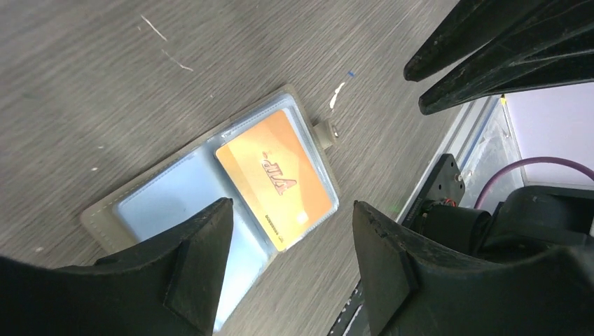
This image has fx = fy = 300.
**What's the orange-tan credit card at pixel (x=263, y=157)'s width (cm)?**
5.3 cm

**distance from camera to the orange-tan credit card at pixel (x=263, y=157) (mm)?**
198 mm

